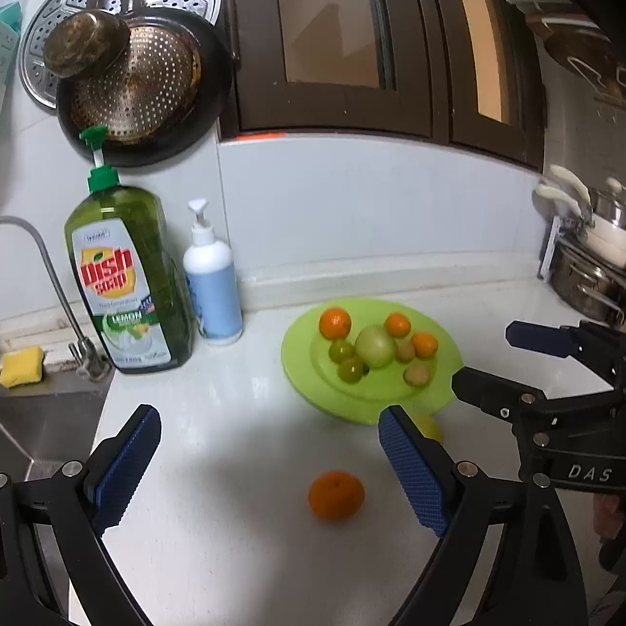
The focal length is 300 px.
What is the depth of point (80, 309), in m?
0.407
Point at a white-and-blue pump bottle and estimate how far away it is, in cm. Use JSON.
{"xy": [213, 288], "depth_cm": 33.4}
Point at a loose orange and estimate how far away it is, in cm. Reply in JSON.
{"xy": [335, 494], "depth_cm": 18.5}
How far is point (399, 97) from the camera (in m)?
0.350
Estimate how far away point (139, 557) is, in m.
0.170
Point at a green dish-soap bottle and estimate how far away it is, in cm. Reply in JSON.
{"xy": [128, 288], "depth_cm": 27.9}
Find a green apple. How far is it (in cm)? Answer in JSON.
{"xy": [374, 339], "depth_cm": 30.7}
